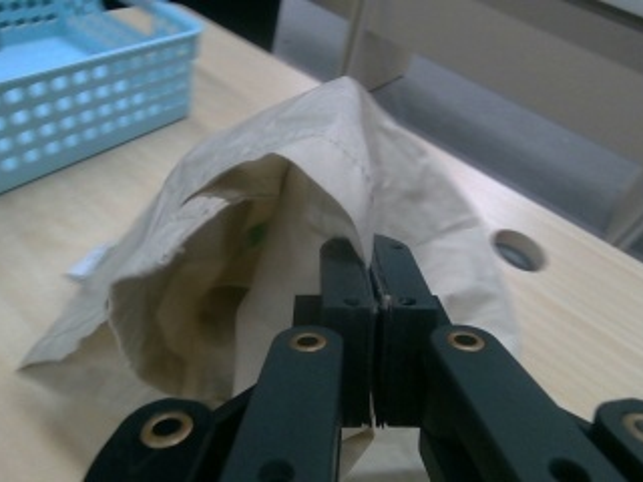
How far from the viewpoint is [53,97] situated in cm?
29.1

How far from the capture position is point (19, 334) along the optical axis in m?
0.238

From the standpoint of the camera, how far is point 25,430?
0.207 meters

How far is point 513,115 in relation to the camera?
87.12 inches

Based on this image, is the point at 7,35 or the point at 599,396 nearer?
the point at 599,396

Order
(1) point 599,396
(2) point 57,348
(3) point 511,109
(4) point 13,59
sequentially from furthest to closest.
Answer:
1. (3) point 511,109
2. (4) point 13,59
3. (1) point 599,396
4. (2) point 57,348

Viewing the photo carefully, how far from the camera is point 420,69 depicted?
2368 mm

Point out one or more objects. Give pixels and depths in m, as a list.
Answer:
- small white tag (85, 264): 0.278 m

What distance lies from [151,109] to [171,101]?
21mm

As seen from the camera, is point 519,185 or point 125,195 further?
point 519,185

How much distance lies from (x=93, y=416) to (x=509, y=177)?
1838 millimetres

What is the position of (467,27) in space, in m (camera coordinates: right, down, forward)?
(0.494, -0.726, 1.477)

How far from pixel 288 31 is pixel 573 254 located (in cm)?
230.0

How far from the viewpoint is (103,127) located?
0.339 meters

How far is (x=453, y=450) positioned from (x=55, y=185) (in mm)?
340

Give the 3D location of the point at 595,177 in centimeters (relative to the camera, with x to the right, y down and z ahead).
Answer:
(123.6, -28.5, 196.1)

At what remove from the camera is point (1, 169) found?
29.0 cm

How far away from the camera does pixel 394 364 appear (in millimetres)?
79
